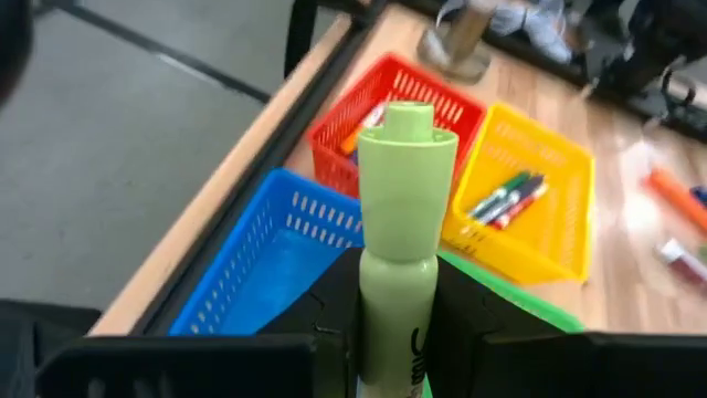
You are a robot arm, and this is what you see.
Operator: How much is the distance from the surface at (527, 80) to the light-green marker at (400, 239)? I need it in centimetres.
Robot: 51.4 cm.
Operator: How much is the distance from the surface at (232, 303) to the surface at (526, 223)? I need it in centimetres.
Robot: 27.6 cm.
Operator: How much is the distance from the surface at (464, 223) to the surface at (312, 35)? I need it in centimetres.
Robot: 32.1 cm.
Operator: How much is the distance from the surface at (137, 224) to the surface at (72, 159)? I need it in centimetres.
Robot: 31.1 cm.
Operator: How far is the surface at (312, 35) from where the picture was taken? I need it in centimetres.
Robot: 45.1 cm.
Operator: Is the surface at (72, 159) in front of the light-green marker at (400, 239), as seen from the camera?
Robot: Nope.
